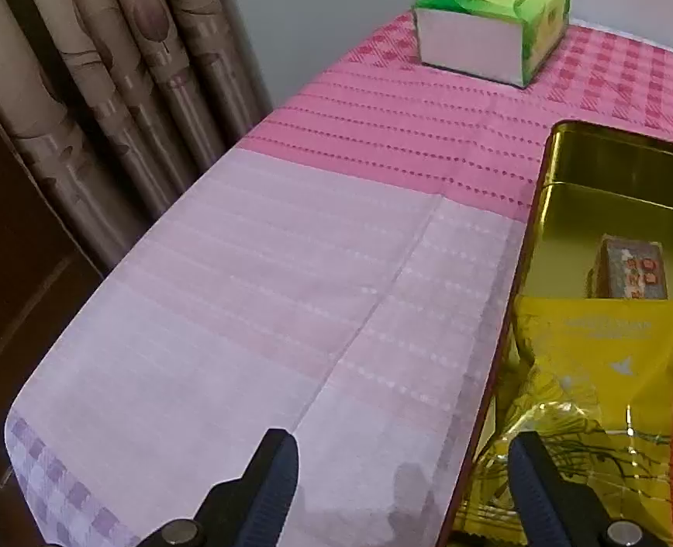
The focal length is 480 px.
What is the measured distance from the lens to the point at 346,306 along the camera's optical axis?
24.0 cm

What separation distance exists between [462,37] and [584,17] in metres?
0.186

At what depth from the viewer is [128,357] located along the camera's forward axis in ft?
0.828

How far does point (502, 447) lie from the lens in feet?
0.445

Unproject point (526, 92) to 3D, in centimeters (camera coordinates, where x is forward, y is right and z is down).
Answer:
(32.7, 14.1, -14.2)

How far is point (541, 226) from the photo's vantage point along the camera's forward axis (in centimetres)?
23.8

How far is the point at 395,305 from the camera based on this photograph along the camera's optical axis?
235 mm

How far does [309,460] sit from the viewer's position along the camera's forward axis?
19.6cm

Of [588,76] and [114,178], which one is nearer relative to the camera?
[588,76]

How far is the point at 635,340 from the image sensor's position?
0.134 metres

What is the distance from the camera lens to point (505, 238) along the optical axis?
0.804 feet

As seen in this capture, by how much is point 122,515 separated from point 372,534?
123 millimetres

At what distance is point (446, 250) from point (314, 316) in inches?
3.07

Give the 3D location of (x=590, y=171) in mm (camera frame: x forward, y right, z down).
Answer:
(239, 142, -61)

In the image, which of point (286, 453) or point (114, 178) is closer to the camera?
point (286, 453)

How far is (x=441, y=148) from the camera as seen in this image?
0.983 feet

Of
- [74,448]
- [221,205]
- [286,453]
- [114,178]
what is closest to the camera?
[286,453]

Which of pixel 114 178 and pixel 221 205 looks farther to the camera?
pixel 114 178

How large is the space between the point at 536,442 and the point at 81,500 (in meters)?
0.223

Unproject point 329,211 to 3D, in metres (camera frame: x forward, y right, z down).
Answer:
(0.285, -0.005, -0.037)

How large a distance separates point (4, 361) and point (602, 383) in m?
0.996

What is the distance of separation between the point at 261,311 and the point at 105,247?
576mm

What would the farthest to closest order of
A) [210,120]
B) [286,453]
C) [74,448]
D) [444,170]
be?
1. [210,120]
2. [444,170]
3. [74,448]
4. [286,453]
